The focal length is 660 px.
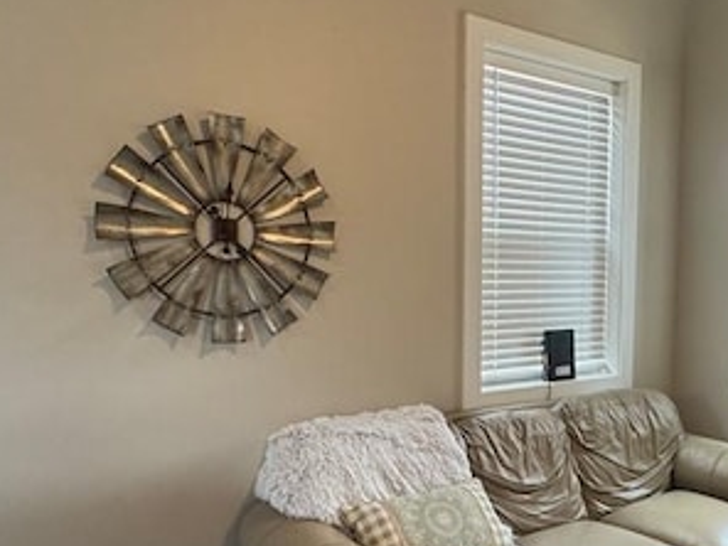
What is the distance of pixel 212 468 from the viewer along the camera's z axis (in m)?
2.25

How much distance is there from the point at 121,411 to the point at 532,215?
1.80m

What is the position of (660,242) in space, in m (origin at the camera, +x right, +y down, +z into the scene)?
(1.52, -0.16, 3.18)

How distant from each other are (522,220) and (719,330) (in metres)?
1.16

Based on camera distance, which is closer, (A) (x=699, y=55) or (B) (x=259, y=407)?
(B) (x=259, y=407)

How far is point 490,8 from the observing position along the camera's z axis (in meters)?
2.72

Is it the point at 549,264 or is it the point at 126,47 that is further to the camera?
the point at 549,264

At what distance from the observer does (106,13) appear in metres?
2.15

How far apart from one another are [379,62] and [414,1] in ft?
0.95

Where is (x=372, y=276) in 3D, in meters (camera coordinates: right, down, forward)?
(0.05, 0.02, 2.50)

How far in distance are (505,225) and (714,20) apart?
151 cm

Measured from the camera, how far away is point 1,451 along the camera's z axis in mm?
2016

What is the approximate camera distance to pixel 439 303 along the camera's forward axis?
261cm

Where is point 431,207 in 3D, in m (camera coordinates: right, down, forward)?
(0.28, -0.25, 2.60)

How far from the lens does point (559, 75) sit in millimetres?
2940

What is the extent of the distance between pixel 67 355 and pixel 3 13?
3.06ft

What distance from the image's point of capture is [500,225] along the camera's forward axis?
2822 millimetres

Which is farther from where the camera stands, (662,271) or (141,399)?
(662,271)

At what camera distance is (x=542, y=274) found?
293cm

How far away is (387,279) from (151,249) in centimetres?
81

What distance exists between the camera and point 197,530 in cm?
222
